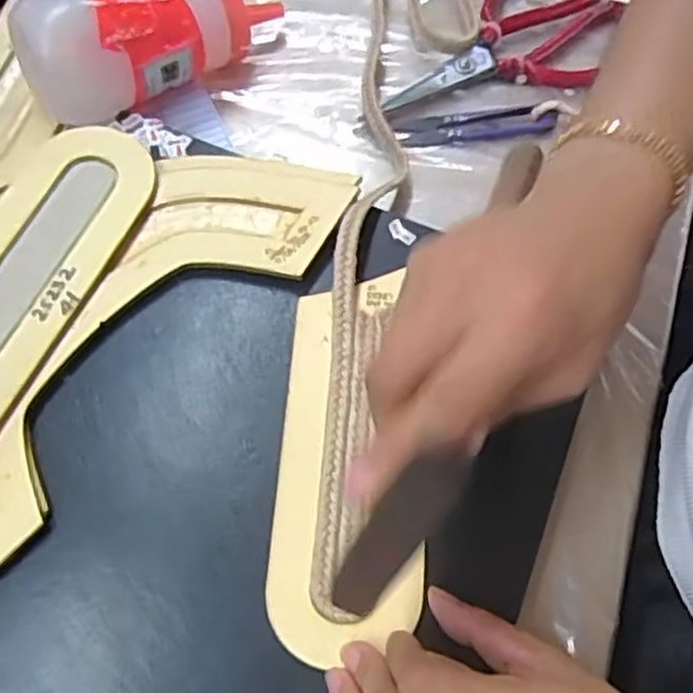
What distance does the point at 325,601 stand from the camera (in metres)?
0.300

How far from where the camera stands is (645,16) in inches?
12.45

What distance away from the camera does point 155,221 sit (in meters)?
0.388

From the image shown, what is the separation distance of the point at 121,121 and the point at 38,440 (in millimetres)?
194

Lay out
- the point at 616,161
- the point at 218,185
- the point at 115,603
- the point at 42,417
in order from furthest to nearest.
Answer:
the point at 218,185 → the point at 42,417 → the point at 115,603 → the point at 616,161

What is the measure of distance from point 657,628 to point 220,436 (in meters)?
0.237

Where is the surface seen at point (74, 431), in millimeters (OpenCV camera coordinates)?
(-131, 42, 345)

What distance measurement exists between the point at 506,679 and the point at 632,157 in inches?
7.93

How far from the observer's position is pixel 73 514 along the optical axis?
1.069 ft

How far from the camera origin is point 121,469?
33.8cm

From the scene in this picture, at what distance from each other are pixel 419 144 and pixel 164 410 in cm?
22.5

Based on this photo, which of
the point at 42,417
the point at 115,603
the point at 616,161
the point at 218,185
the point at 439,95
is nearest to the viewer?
the point at 616,161

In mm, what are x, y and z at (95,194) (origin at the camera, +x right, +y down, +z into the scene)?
(-131, -78, 392)

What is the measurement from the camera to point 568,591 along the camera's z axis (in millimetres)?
330

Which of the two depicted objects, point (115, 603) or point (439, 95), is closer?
point (115, 603)

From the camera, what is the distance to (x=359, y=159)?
0.448 m

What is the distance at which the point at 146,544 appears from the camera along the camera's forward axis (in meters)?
0.322

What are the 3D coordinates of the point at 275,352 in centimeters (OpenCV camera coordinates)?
(-3.6, 0.4, 37.1)

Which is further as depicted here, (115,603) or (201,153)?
(201,153)

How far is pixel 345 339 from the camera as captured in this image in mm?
357

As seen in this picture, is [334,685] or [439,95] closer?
[334,685]

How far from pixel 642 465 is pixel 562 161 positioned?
0.167 meters

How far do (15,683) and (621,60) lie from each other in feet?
1.195
